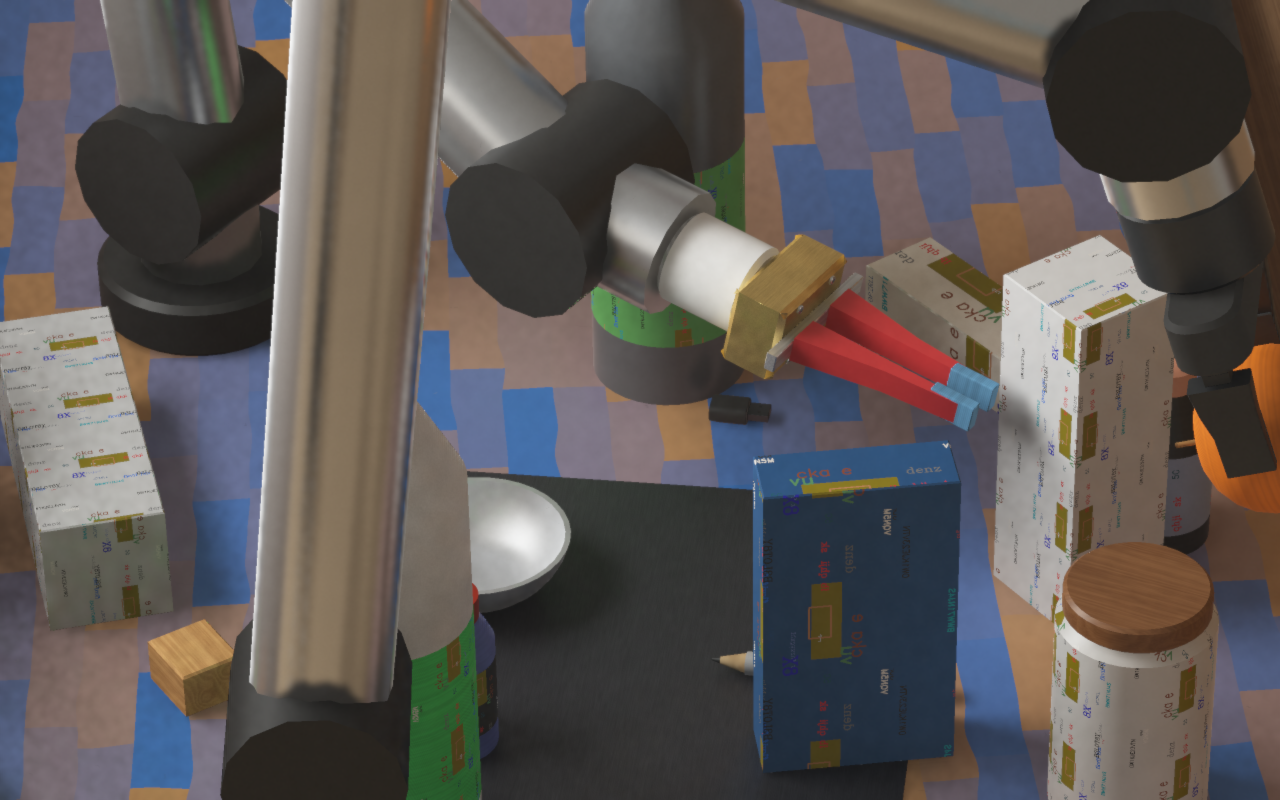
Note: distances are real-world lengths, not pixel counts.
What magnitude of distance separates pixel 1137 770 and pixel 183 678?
50.0 cm

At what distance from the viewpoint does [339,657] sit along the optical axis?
220.7 cm

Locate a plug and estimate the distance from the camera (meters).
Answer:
(737, 410), 2.779 meters

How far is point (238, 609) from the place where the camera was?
104.49 inches

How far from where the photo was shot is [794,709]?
251.1 centimetres

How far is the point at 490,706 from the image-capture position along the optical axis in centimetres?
253.4

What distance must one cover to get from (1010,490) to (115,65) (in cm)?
57.4

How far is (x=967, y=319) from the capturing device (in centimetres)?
279.9

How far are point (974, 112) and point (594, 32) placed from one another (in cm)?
43.3

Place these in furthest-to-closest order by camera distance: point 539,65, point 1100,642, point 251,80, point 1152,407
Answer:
point 539,65 → point 251,80 → point 1152,407 → point 1100,642

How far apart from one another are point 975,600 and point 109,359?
19.62 inches

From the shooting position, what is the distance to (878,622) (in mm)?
2484

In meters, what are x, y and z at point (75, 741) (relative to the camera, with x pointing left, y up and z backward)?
(0.294, -0.178, -2.565)

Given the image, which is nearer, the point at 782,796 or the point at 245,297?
the point at 782,796

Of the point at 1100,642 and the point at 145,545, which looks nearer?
the point at 1100,642

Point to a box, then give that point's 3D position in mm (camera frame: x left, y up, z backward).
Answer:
[1079,416], at (-227, -9, -2542)

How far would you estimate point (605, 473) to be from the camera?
9.021 ft

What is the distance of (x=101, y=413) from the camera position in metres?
2.688

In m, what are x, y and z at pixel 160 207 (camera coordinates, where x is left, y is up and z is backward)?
(0.272, 0.109, -2.796)
